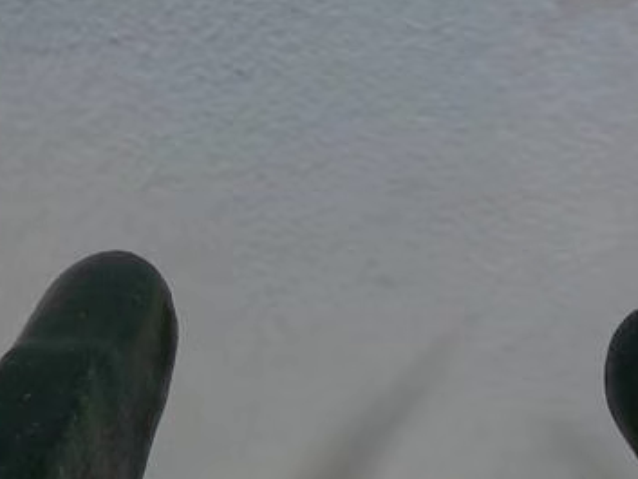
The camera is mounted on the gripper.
Q: How far is the point at x=579, y=282 from where the picture was taken?
[A] 243 mm [B] 126 mm [C] 470 mm
A: A
Q: Let me know whether the point at x=490, y=447 is farther from the camera than 200 mm.
[A] No [B] Yes
A: B
Q: Of the point at x=116, y=49 and the point at x=423, y=375, which is a longer way from the camera?
[A] the point at x=423, y=375 [B] the point at x=116, y=49
A: A
Q: Ranking the point at x=340, y=94 and the point at x=505, y=226 by distance from the camera, which comes out farther?
[A] the point at x=340, y=94 [B] the point at x=505, y=226
A: B
Q: i need the depth for the point at x=358, y=0
[A] 157 mm [B] 81 mm
A: A
Q: How far would I have to move to get from the point at x=116, y=49 to the point at x=490, y=447 in a straight line?
[A] 398 mm [B] 68 mm [C] 123 mm [D] 221 mm
A: D
